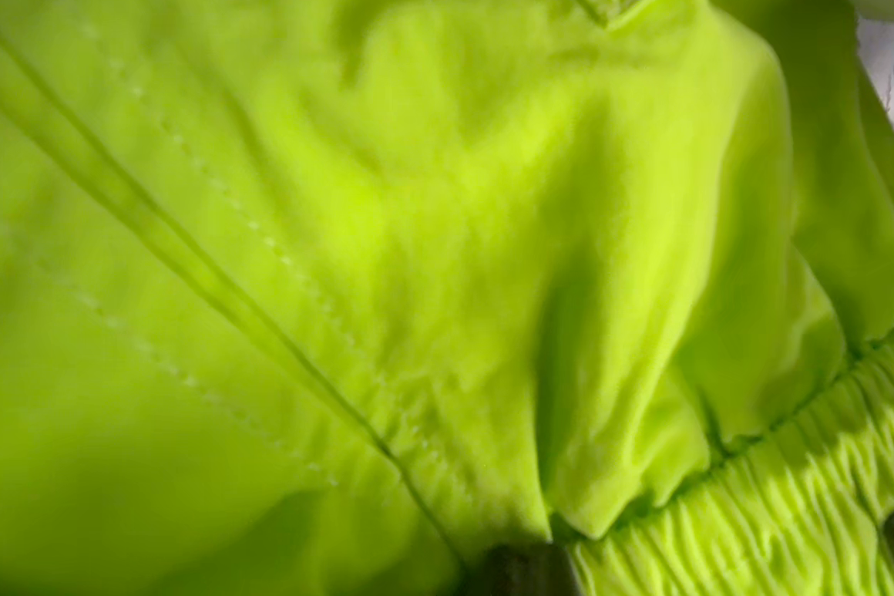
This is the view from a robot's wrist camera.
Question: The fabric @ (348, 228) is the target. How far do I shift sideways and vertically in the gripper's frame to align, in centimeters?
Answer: left: 2.6 centimeters, up: 5.9 centimeters

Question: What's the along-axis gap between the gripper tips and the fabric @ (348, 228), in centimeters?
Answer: 1.1 centimeters

